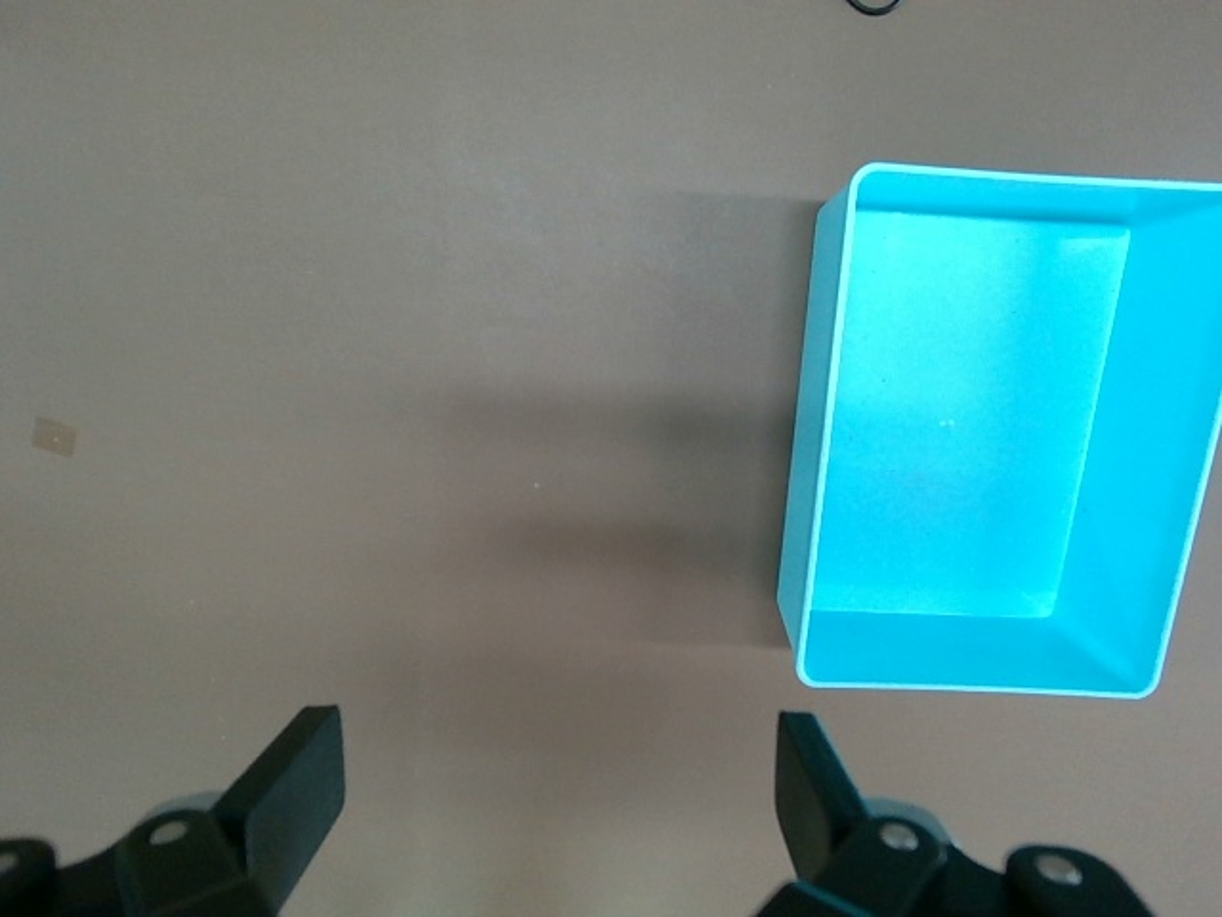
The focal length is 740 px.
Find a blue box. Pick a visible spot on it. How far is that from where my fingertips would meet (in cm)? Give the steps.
Where the fingertips would meet: at (567, 730), depth ≈ 16.4 cm
Blue box: at (1012, 383), depth ≈ 53.6 cm
Forward = object depth - fingertip depth = 53.6 - 16.4 = 37.2 cm
Right of the fingertips ≈ 30.0 cm
Down from the fingertips ≈ -11.7 cm
Distance = √(forward² + right² + down²) = √(37.2² + 30.0² + (-11.7)²) = 49.2 cm
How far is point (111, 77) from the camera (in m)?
0.487
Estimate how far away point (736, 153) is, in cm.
50.1
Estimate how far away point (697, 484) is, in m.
0.550
